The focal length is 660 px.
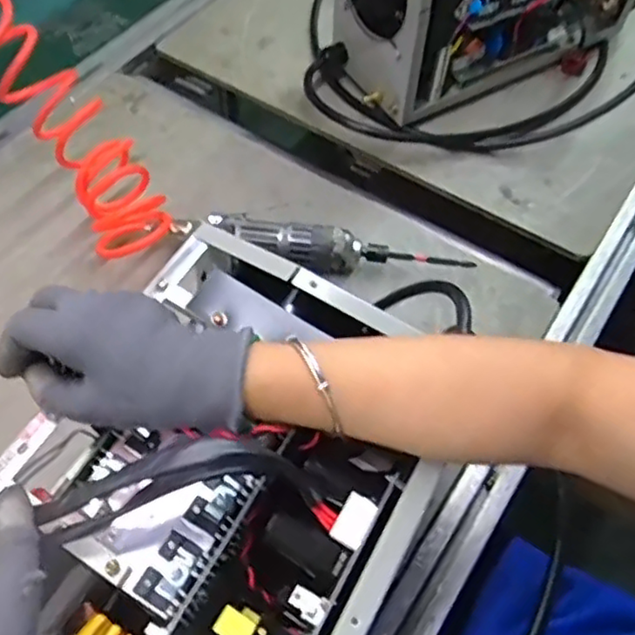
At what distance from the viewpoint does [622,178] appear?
0.73 m

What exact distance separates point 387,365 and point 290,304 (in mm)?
110

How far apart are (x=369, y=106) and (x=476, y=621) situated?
1.791 feet

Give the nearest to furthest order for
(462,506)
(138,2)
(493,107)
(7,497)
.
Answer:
(7,497) < (462,506) < (493,107) < (138,2)

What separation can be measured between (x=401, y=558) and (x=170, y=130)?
555 mm

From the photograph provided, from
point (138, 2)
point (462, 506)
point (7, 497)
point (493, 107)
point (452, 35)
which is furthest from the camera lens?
point (138, 2)

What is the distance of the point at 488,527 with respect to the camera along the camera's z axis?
51.9cm

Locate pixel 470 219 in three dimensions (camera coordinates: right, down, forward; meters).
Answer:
(0.166, -0.106, 0.719)

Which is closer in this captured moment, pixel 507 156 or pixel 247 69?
pixel 507 156

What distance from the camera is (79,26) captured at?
0.84 m

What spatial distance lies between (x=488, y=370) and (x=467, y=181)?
0.40 m

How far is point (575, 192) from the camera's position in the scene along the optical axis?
2.337 feet

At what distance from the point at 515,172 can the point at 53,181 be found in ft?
1.65

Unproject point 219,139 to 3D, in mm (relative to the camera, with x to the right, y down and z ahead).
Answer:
(-112, -201, 732)

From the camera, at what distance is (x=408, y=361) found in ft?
1.24

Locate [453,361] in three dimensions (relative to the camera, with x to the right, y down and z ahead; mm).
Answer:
(75, 24, 370)

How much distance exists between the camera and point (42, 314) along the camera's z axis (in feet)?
1.20

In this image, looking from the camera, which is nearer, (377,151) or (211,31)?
(377,151)

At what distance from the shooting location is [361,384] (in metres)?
0.38

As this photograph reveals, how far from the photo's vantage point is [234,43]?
838 millimetres

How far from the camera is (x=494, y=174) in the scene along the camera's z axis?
28.36 inches

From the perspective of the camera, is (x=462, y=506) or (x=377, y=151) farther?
(x=377, y=151)

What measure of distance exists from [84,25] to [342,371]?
2.304 feet
